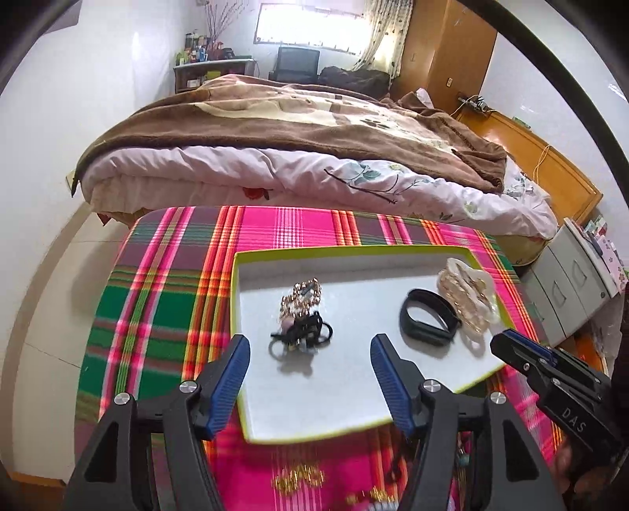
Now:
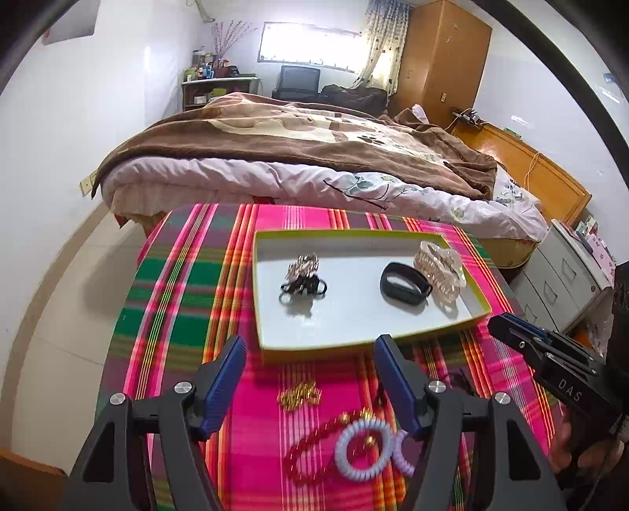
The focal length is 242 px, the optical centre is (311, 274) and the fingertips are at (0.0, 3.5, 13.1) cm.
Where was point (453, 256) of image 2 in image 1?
[484, 278]
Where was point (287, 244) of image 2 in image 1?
[279, 267]
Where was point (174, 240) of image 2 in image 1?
[140, 259]
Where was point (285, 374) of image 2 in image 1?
[281, 456]
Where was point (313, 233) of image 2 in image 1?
[315, 251]
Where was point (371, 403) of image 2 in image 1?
[383, 480]
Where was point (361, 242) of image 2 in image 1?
[375, 261]
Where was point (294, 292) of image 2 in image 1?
[289, 345]
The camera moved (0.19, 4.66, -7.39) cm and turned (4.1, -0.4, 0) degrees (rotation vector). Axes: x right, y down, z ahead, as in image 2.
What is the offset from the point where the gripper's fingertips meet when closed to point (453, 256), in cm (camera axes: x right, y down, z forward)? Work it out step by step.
Same point in image 1: (484, 278)
Lens distortion: too large to triangulate
Depth by eye ≈ 29.2 cm
Right of the camera ≈ 19.5 cm
Down from the camera ≈ -2.6 cm
Offset = (right, down, depth) - fingertips = (19.5, -2.6, 29.2) - (0.0, 3.5, 13.1) = (19.5, -6.1, 16.1) cm
Is that point where the fingertips would close? no
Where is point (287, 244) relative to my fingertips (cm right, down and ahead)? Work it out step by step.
Same point in image 1: (279, 267)
Lens distortion: small
With the camera's turn undone = (279, 267) rotated by (-4.1, 0.4, 0) degrees = (281, 284)
Parallax in y = 284 - 244 = 40 px
Pixels from centre = 284 - 274 = 10 px
Depth = (focal length × move down - pixels from centre × move ahead) / parallax = (242 × 4.66 - 10 × (-7.39)) / 40 = (1127.72 - (-73.9)) / 40 = 1201.62 / 40 = 30.0 cm
Right of the camera = (x - centre x) × depth / focal length = (287 - 311) × 30.0 / 242 = -3.0 cm
Down from the camera = (y - centre y) × depth / focal length = (244 - 274) × 30.0 / 242 = -3.7 cm
Offset = (right, down, depth) - fingertips = (-3.0, -3.7, 30.0) - (0.0, 3.5, 13.1) = (-3.0, -7.2, 16.9) cm
Is that point where the fingertips would close? no
